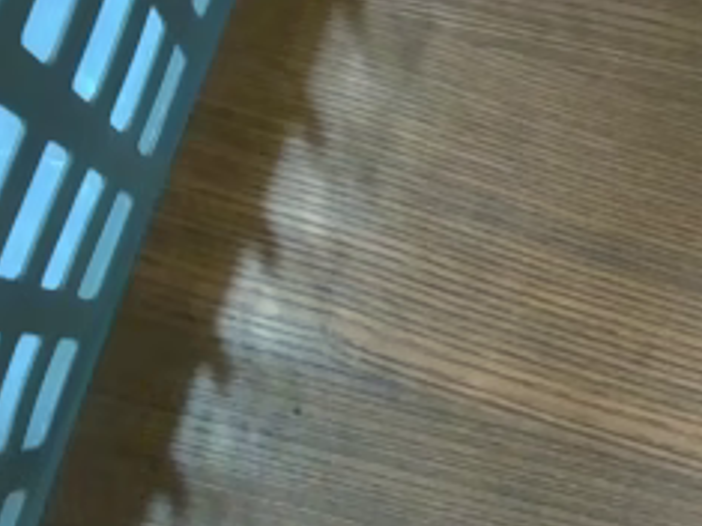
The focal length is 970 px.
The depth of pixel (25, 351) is 0.24 meters.
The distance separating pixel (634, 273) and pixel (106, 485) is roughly 0.16 meters.
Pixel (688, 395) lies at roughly 0.26 meters from the camera.
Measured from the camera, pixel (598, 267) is 0.27 meters away.
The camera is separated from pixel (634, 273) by 0.27 meters.
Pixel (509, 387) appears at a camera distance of 0.27 meters.
